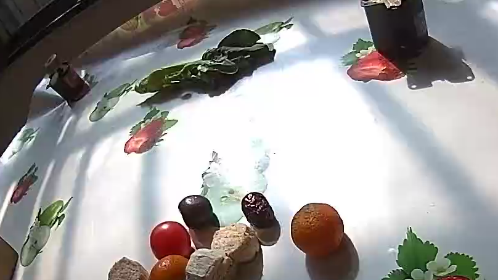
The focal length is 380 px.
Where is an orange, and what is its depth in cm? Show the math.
Location: (317, 225)
Edge pixels: (317, 203), (317, 256)
Span in pixels = 256 - 203 = 53 px
Actual span ≈ 3.0 cm
Distance from the camera = focal length × actual span / span in pixels = 380 × 3.0 / 53 = 21.5 cm
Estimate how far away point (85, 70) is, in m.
0.662
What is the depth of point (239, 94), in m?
0.382
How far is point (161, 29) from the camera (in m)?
0.608
